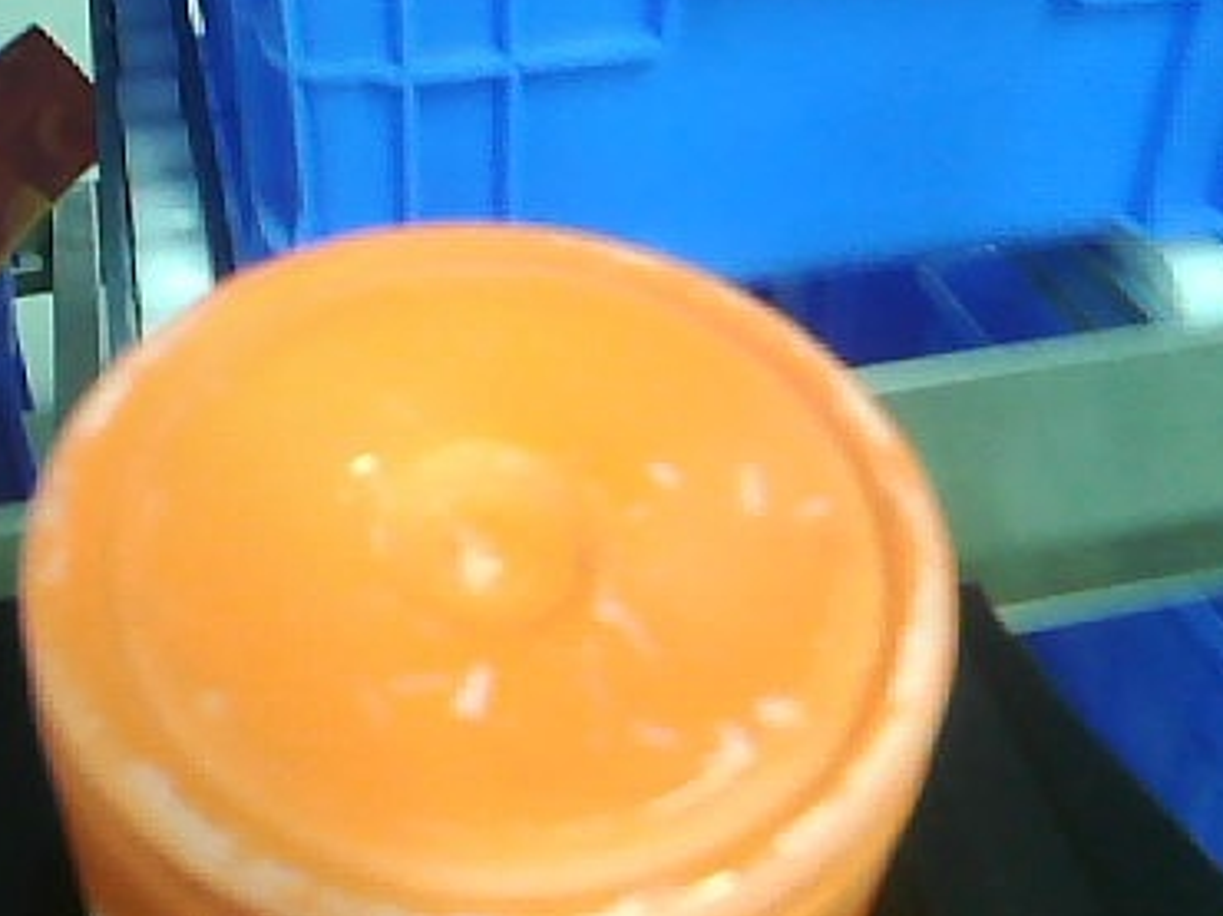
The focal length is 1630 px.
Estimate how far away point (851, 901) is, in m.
0.079
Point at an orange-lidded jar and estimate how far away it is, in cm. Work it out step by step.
Position in the image: (494, 606)
Opposite edges: (28, 661), (956, 661)
Apparent span = 956 − 28 = 928 px
Actual span ≈ 4.7 cm
Distance from the camera = focal length × actual span / apparent span = 1630 × 4.7 / 928 = 8.3 cm
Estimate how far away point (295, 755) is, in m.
0.076
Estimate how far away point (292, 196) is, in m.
0.423
